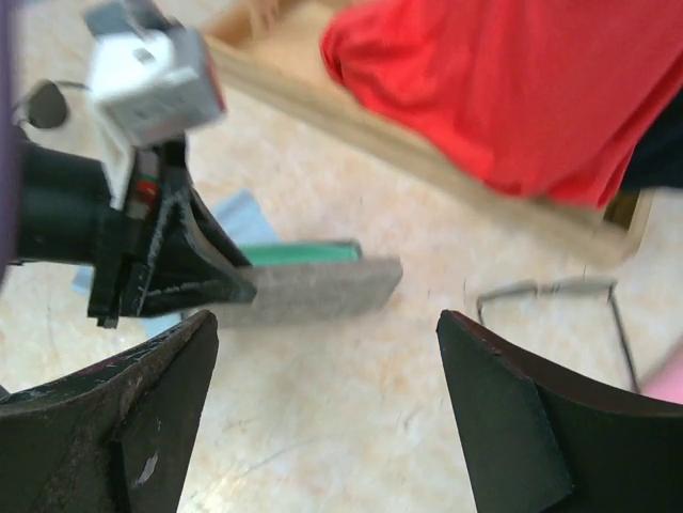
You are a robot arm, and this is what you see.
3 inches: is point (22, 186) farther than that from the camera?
Yes
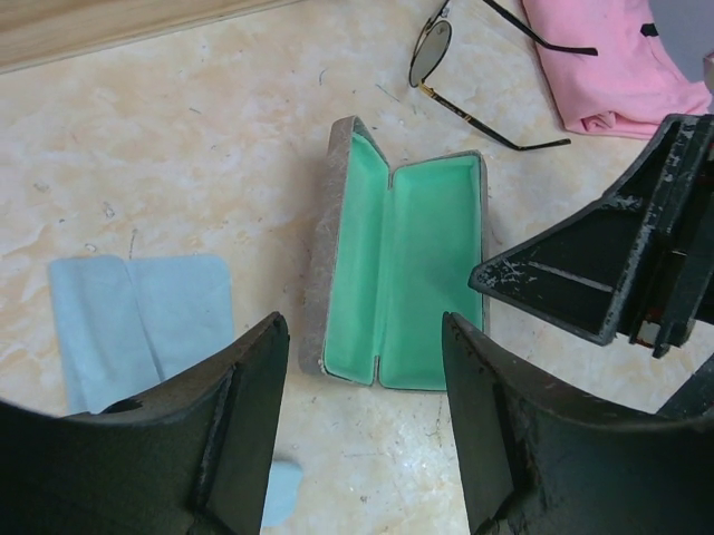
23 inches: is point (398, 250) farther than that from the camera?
No
